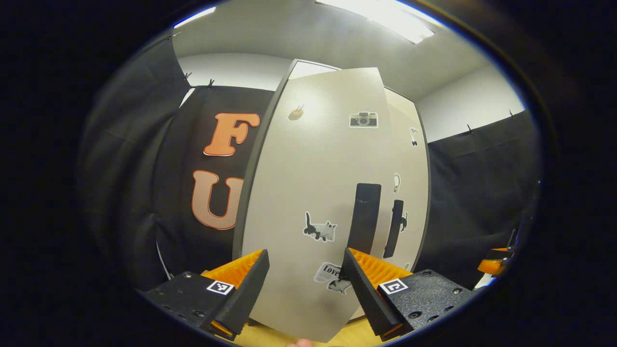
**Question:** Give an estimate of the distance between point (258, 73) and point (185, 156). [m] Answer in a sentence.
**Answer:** From point (258, 73) to point (185, 156) it is 1.276 m.

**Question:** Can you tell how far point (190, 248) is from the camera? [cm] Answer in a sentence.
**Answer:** The distance between the lens and point (190, 248) is 54.3 cm.

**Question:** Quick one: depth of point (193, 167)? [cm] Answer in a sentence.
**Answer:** Seen from the camera, point (193, 167) lies at a depth of 62.2 cm.

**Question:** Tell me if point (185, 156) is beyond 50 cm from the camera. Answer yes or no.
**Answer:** yes

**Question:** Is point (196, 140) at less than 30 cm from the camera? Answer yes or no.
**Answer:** no

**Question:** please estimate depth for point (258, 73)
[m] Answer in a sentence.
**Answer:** Relative to the camera, point (258, 73) sits at a depth of 1.238 m.

